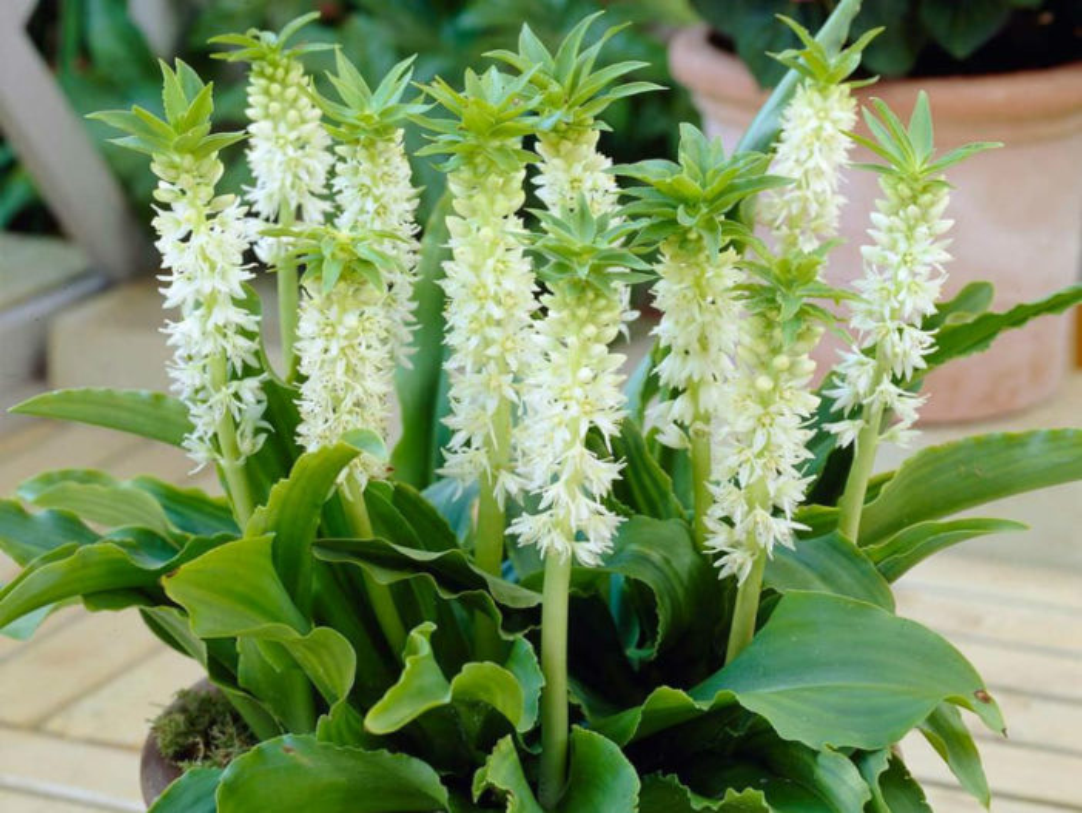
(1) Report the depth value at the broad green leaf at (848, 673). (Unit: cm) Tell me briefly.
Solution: Approximately 129 centimeters.
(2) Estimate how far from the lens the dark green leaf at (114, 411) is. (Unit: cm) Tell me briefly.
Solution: 144 centimeters or so.
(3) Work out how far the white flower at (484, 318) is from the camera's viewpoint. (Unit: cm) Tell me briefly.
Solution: Around 122 centimeters.
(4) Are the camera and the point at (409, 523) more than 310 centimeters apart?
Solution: No
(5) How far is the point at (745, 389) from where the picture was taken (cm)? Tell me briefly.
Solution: About 122 centimeters.
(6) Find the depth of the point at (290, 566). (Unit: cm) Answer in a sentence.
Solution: The depth is 132 centimeters.
